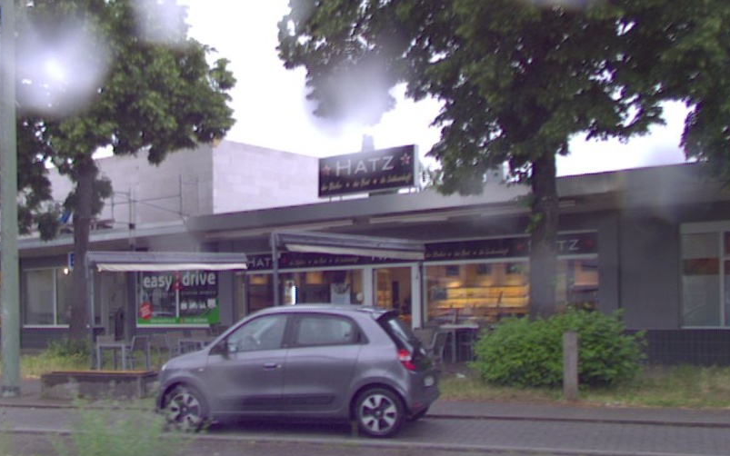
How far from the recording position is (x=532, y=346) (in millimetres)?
14494

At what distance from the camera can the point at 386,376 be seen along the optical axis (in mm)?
10350

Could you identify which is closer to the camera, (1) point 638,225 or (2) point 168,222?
(1) point 638,225

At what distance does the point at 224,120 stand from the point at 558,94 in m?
9.66

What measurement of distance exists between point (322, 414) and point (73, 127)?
36.0 feet

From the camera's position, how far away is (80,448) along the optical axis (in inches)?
399

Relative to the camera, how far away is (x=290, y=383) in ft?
35.1

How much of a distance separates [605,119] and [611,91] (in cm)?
44

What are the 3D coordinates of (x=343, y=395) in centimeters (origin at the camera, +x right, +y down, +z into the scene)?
(-26, 189, 1053)

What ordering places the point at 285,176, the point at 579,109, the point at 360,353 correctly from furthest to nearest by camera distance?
the point at 285,176
the point at 579,109
the point at 360,353

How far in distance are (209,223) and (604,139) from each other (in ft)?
41.4

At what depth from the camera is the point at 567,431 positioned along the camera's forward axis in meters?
10.8

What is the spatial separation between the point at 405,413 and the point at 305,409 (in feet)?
3.80

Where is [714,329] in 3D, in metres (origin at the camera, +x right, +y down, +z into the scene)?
(6.83, 2.02, 19.41)

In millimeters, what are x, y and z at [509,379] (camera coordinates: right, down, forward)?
(2190, 2301, 14563)

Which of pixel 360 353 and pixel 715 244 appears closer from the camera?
pixel 360 353

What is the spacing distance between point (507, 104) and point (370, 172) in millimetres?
7747

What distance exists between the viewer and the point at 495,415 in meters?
12.0

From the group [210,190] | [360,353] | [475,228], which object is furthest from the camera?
[210,190]

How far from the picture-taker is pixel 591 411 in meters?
12.2

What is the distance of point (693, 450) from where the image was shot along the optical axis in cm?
948

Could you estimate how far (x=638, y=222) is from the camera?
2035cm

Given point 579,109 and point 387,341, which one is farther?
point 579,109
